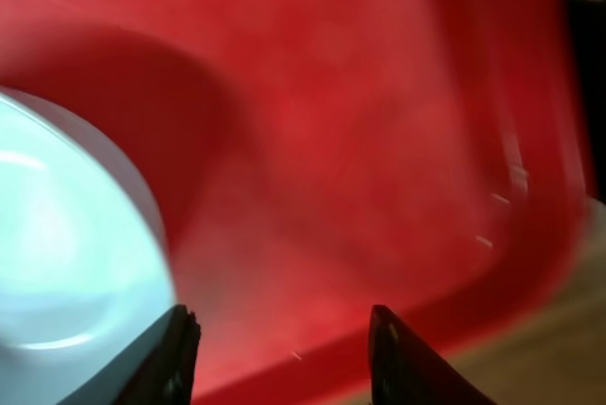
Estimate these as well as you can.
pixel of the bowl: (13,243)
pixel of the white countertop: Not in view
